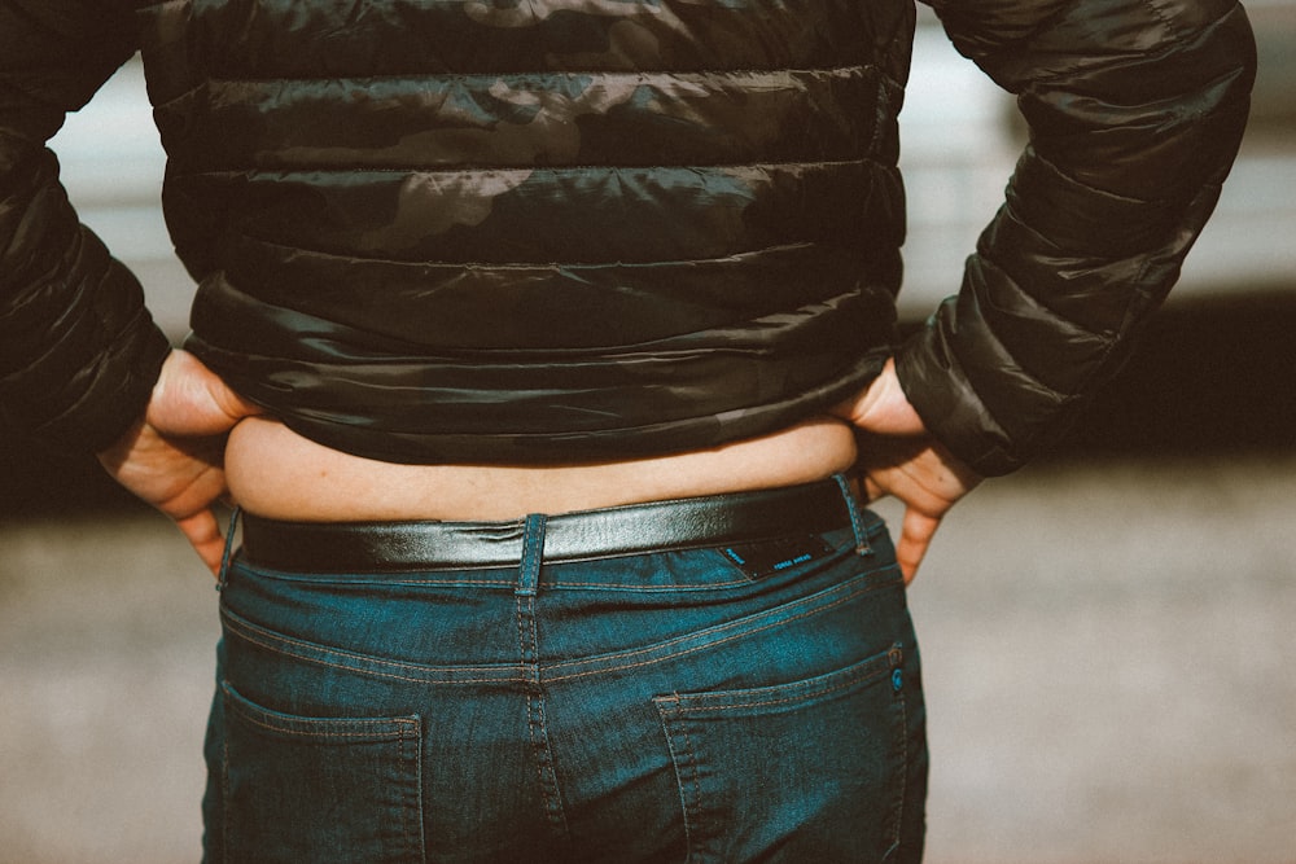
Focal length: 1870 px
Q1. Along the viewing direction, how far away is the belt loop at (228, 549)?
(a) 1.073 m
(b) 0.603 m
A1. a

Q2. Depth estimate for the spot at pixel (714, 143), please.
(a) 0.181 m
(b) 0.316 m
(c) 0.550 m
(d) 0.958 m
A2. d

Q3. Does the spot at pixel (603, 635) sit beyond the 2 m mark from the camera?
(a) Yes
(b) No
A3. b

